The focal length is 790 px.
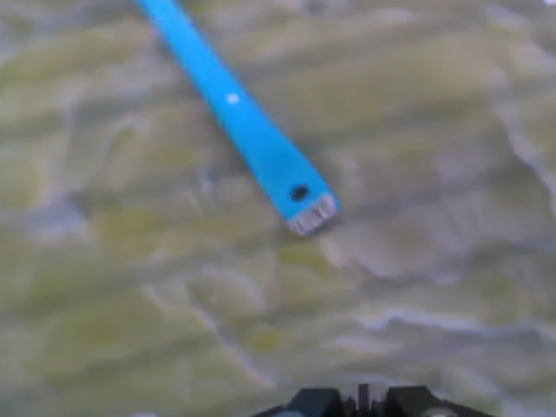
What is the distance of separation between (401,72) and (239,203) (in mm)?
98

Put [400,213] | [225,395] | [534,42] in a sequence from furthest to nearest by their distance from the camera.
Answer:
1. [225,395]
2. [400,213]
3. [534,42]

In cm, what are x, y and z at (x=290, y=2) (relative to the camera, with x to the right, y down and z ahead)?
(0.5, -9.2, 35.3)

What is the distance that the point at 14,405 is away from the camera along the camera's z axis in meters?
0.405

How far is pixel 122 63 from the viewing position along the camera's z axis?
0.360m

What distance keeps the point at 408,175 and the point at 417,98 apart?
0.037 metres

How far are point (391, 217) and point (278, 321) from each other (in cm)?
7.7

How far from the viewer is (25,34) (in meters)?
0.357

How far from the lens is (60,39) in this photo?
358mm

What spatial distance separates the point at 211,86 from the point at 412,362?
172 millimetres

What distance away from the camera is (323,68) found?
0.361 metres

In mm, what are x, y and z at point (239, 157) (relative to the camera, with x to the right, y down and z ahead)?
(-18, -24, 373)

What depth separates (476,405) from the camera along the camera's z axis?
16.11 inches

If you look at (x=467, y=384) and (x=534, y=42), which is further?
(x=467, y=384)

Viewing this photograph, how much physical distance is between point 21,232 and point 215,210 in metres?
0.087

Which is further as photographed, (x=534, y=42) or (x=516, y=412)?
(x=516, y=412)

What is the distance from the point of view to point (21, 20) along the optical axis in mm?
355

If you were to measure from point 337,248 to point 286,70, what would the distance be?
90 mm

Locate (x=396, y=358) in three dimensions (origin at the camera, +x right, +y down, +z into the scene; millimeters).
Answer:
(61, 77, 402)

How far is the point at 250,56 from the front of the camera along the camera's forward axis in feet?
1.179

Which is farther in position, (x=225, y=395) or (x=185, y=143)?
(x=225, y=395)

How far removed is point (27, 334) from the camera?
39.5 centimetres

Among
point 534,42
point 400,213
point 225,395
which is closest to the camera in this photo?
point 534,42
